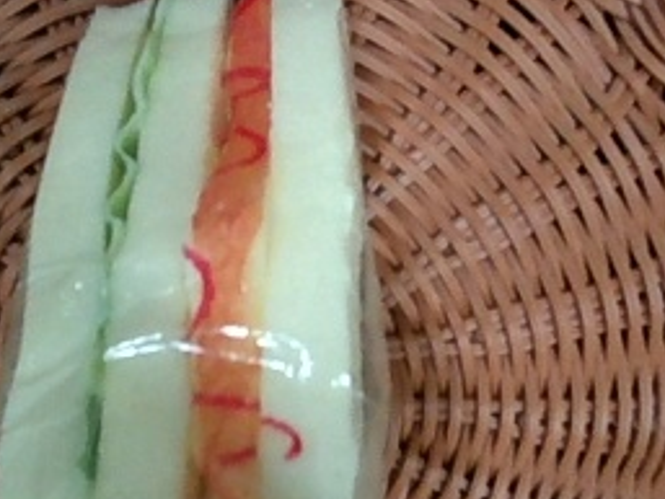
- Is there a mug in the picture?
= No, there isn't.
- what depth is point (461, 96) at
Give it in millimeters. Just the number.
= 210
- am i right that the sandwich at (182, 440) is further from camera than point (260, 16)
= No
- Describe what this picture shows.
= A close view of a sandwich on white bread in clear wrapping, with green and orange-red fillings, lying on brown woven wicker.
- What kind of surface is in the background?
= Brown woven wicker.
